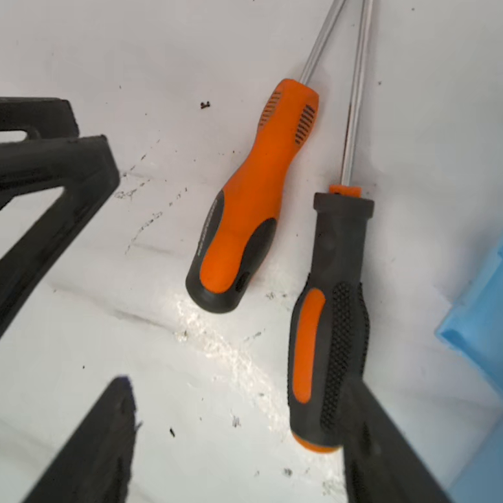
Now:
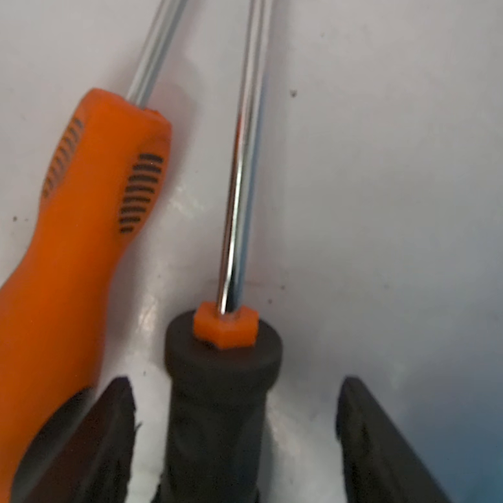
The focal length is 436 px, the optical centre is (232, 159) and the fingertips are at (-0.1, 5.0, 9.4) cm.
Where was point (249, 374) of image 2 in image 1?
[359, 204]
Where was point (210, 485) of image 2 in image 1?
[337, 262]
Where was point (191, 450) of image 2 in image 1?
[327, 244]
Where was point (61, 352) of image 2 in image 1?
[266, 196]
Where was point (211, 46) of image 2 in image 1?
[336, 62]
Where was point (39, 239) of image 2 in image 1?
[258, 143]
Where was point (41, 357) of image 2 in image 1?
[257, 196]
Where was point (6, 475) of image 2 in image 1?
[241, 248]
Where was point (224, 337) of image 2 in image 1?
[344, 191]
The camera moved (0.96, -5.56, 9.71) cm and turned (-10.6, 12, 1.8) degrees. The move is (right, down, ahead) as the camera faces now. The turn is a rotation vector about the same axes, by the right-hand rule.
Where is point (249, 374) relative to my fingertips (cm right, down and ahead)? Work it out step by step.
Match in image 1: (359, 204)
Lens distortion: small
Corrected for the turn = (359, 204) rotated by (10.6, -12, -1.8) degrees = (264, 120)
Disparity in y = 120 - 374 = -254 px
Pixels from centre = 120 - 159 = -39 px
Depth = (focal length × move down - pixels from centre × move ahead) / disparity = (436 × (-5.56) - (-39) × 9.71) / (-254) = (-2424.16 - (-378.69)) / (-254) = -2045.47 / (-254) = 8.1 cm
Right of the camera ≈ 0.3 cm
Down from the camera ≈ 3.7 cm
Offset = (right, down, depth) - fingertips = (0.3, 3.7, 8.1) - (-0.1, 5.0, 9.4) = (0.4, -1.3, -1.3) cm
Between the fingers? no
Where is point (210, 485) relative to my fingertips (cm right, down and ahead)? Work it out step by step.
Match in image 1: (337, 262)
Lens distortion: small
Corrected for the turn = (337, 262) rotated by (10.6, -12, -1.8) degrees = (244, 176)
Disparity in y = 176 - 485 = -309 px
Pixels from centre = 176 - 159 = 17 px
Depth = (focal length × move down - pixels from centre × move ahead) / disparity = (436 × (-5.56) - 17 × 9.71) / (-309) = (-2424.16 - 165.07) / (-309) = -2589.23 / (-309) = 8.4 cm
Right of the camera ≈ -0.4 cm
Down from the camera ≈ 5.9 cm
Offset = (right, down, depth) - fingertips = (-0.4, 5.9, 8.4) - (-0.1, 5.0, 9.4) = (-0.3, 0.9, -1.0) cm
Between the fingers? yes
